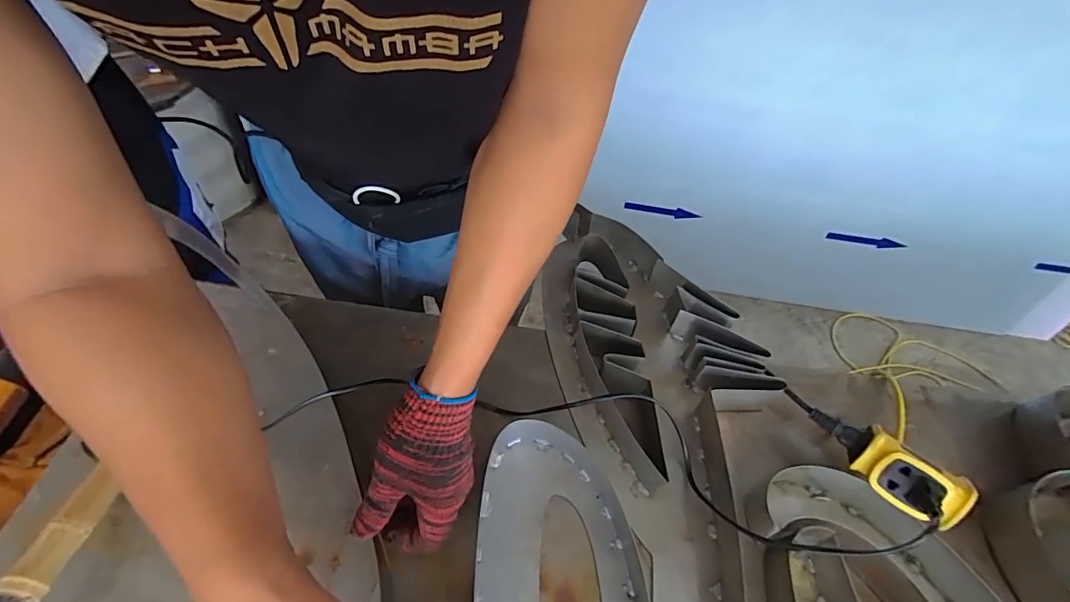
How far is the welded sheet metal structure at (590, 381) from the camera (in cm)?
52.7
